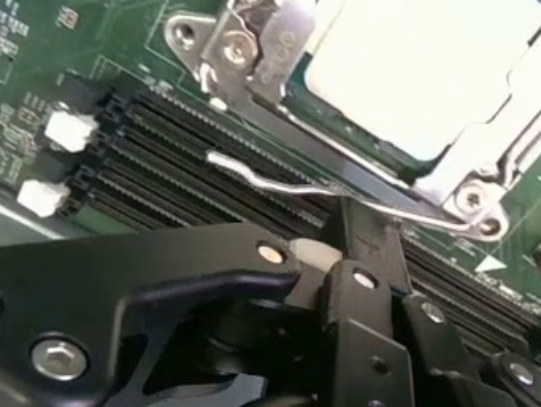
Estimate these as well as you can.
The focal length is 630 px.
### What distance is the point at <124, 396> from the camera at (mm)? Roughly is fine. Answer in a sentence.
The camera is 92mm from the point at <124, 396>.

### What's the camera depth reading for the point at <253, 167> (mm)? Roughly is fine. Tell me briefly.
Close to 170mm.

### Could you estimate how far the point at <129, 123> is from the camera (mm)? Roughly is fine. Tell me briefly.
Depth: 163mm.

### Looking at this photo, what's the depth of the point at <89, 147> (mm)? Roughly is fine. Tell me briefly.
About 158mm.

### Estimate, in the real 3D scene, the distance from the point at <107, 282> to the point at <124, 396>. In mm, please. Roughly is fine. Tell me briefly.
Just about 19mm.

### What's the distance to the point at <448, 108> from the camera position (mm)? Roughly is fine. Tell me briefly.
About 152mm.

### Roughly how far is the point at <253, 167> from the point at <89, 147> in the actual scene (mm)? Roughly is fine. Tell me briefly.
Around 41mm, point to point.

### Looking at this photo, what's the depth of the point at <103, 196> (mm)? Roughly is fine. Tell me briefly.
Close to 175mm.

